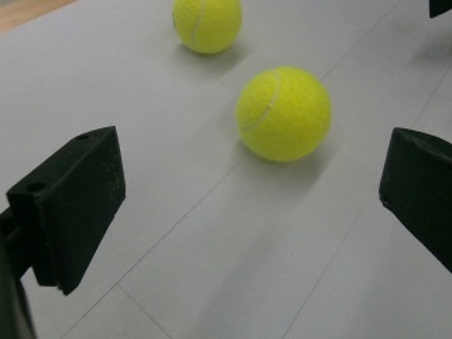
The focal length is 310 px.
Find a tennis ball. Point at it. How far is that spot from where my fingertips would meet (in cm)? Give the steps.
Where the fingertips would meet: at (246, 156), depth ~ 10.8 cm
Tennis ball: at (284, 102), depth ~ 19.1 cm
Forward = object depth - fingertip depth = 19.1 - 10.8 = 8.3 cm
Right of the fingertips ~ 2.7 cm
Down from the fingertips ~ -3.7 cm
Straight-line distance = sqrt(forward**2 + right**2 + down**2) = sqrt(8.3**2 + 2.7**2 + (-3.7)**2) = 9.5 cm
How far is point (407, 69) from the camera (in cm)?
31.4
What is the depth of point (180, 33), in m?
0.29
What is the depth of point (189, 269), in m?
0.18
